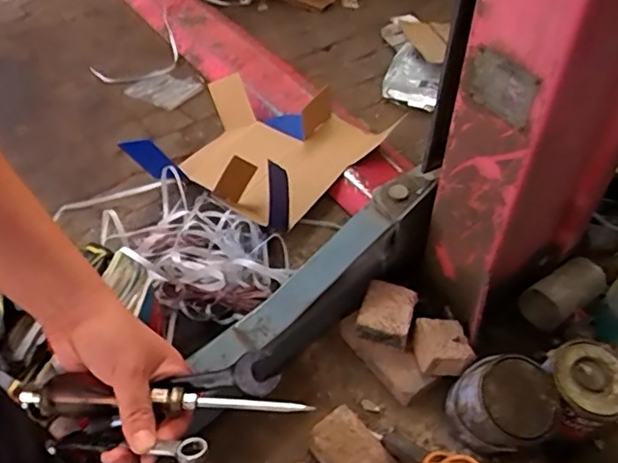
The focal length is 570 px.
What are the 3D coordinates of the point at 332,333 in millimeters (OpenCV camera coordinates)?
(54, 231, 1290)

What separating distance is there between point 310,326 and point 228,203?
0.38 meters

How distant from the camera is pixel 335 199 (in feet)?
5.16

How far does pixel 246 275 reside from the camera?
1316 millimetres

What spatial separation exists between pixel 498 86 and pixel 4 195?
702mm

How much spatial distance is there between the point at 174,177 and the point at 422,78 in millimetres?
887

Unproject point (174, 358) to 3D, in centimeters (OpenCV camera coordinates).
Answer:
(-10.2, 9.6, 43.4)

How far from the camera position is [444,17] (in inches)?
80.21

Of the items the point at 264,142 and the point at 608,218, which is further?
the point at 264,142

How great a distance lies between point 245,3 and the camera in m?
2.26

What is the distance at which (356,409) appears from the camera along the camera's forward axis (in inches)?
46.45

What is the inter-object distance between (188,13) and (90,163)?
0.79 meters

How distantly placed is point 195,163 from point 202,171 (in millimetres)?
50

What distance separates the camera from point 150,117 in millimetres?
1856

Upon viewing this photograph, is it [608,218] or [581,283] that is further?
[608,218]

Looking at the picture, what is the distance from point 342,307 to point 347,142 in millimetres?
598

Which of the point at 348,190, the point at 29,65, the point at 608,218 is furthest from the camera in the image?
the point at 29,65

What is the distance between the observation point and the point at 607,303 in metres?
1.19

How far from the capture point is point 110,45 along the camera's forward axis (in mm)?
2092

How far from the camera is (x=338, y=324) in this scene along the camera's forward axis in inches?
50.26

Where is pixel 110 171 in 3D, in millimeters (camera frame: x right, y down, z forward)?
(-589, -177, 1701)

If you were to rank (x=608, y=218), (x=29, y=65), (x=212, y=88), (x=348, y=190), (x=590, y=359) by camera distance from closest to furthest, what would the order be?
1. (x=590, y=359)
2. (x=608, y=218)
3. (x=348, y=190)
4. (x=212, y=88)
5. (x=29, y=65)

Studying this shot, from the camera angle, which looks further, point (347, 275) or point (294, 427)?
point (347, 275)
